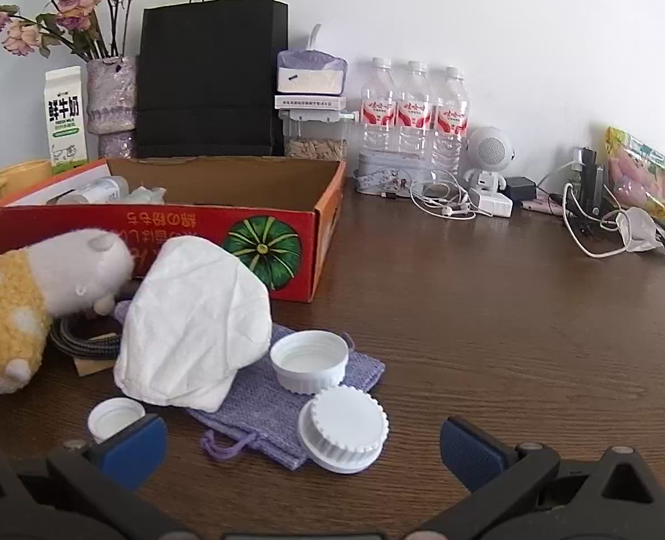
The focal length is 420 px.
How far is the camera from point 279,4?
58.8 cm

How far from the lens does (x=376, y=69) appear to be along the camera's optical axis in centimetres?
67.6

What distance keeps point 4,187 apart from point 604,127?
3.361 ft

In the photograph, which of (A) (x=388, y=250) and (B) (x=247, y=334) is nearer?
(B) (x=247, y=334)

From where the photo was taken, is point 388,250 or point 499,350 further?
point 388,250

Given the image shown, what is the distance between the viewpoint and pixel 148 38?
61.0 cm

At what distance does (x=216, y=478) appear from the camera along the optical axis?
163mm

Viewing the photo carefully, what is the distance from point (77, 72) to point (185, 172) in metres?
0.395

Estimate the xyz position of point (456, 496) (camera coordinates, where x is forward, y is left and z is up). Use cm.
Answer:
(16.3, -5.7, -9.9)

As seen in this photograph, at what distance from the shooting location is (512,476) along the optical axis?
2.78 inches

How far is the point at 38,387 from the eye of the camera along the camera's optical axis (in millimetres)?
198

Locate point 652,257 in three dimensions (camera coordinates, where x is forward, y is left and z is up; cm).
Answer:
(54.6, -52.5, 3.9)

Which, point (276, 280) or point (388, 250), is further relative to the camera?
point (388, 250)

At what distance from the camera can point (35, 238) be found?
311mm

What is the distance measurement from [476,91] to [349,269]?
514 millimetres

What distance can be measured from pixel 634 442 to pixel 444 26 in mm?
706

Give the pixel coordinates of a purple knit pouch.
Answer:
[264,404]

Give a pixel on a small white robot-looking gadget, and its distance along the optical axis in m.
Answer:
(488, 161), 0.679 m

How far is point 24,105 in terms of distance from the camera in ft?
2.542
